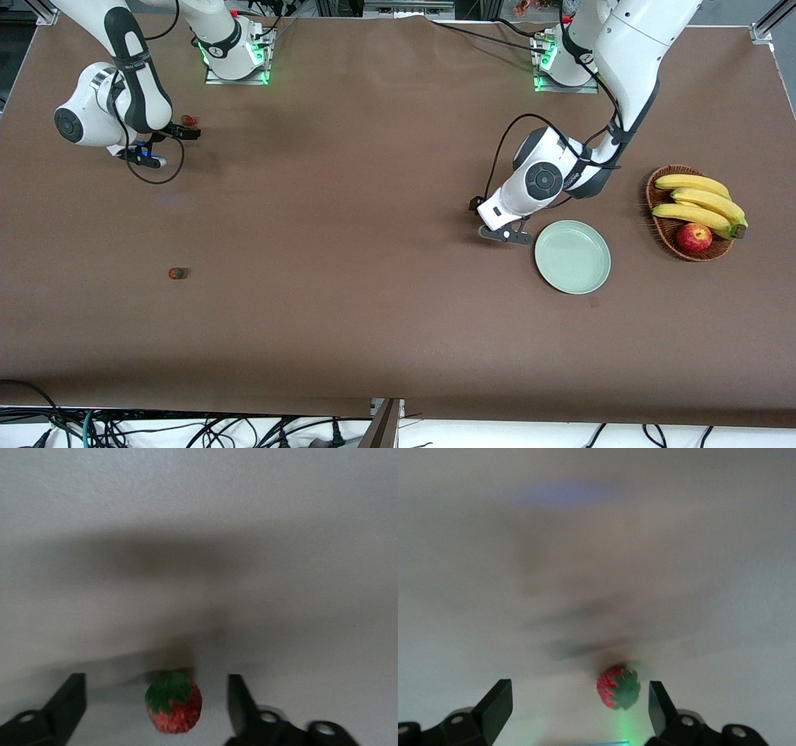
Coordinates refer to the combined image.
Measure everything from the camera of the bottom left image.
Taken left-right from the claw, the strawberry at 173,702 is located 1.0 cm to the right.
